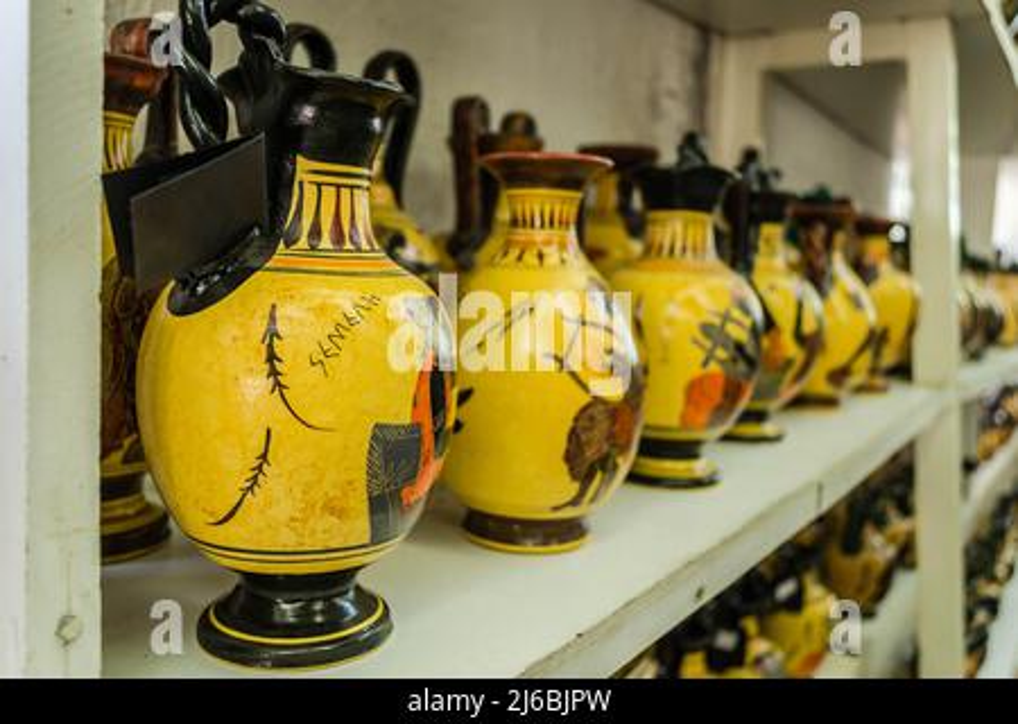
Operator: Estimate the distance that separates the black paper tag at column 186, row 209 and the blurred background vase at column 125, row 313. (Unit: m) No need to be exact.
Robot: 0.10 m.
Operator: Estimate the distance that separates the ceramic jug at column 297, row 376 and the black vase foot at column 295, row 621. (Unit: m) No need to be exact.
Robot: 0.11 m.
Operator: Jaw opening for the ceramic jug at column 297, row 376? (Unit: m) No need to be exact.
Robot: 0.12 m.
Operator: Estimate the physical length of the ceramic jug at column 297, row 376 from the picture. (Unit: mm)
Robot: 249 mm.
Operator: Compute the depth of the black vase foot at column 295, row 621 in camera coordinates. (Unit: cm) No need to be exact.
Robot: 61 cm.
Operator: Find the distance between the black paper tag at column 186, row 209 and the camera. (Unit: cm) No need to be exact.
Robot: 56 cm.
